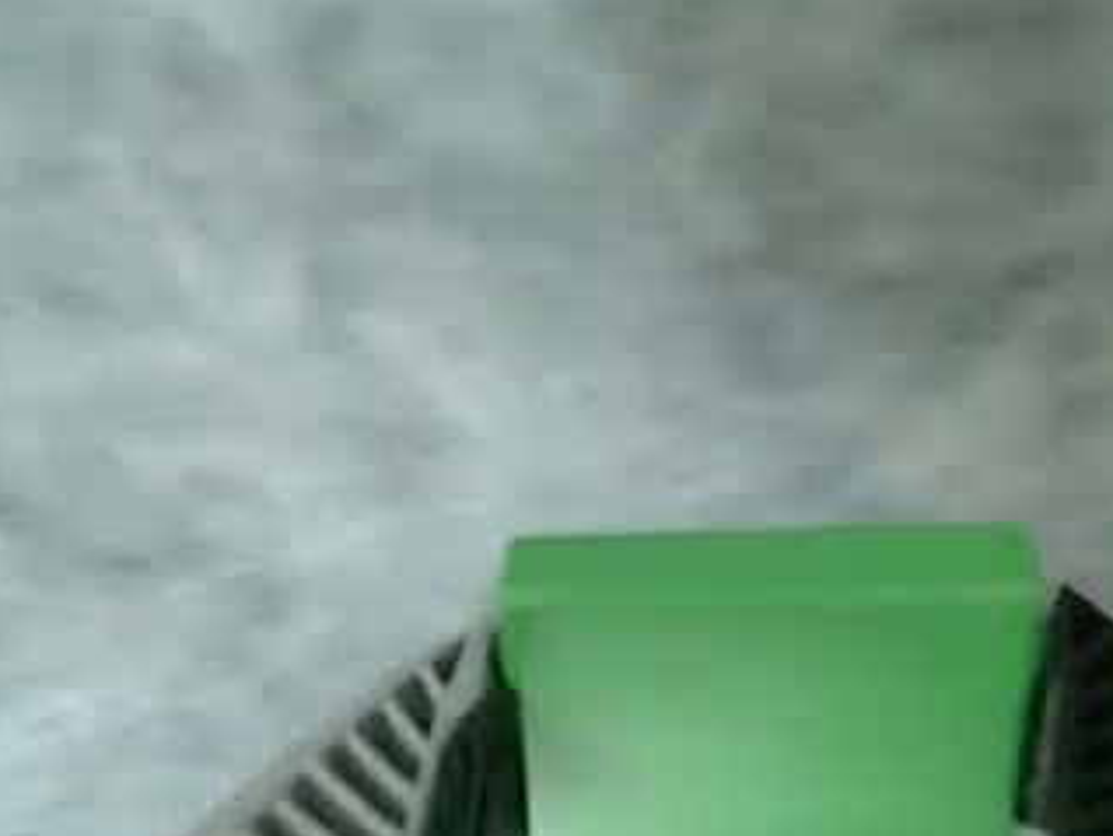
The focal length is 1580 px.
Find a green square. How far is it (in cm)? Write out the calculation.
Position in the image: (775, 718)
Opposite edges: (525, 751), (1018, 740)
Size in pixels = √((1018 - 525)² + (751 - 740)²) = 493 px
Real size ≈ 3.6 cm
Distance from the camera = focal length · real size / size in pixels = 1580 · 3.6 / 493 = 11.5 cm
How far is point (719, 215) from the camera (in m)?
0.153
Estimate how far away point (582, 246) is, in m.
0.154
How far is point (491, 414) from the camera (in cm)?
16.3
